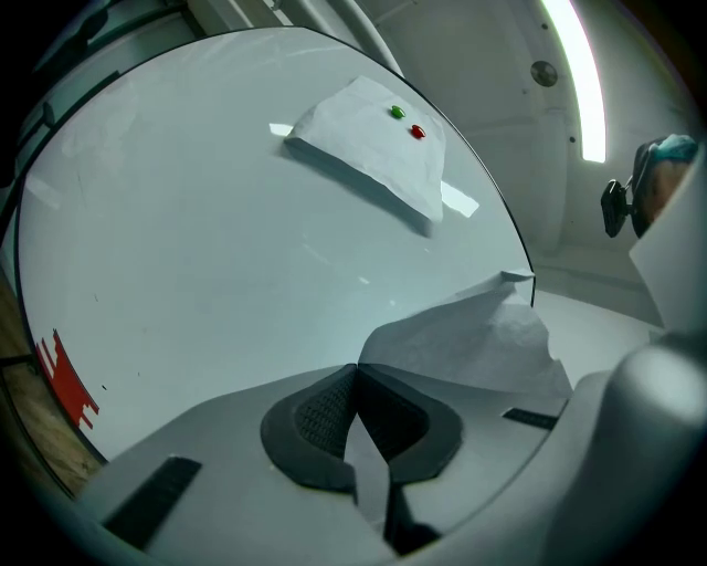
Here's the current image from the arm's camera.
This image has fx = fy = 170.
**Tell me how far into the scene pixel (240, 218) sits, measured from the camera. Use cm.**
I'd say 11.4 cm.

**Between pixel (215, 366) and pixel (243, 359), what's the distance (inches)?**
About 0.9 in apart.

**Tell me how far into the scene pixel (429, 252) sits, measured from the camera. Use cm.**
It's roughly 19.1 cm from the lens.

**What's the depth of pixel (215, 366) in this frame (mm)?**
Close to 95 mm.

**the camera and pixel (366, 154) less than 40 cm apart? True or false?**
true

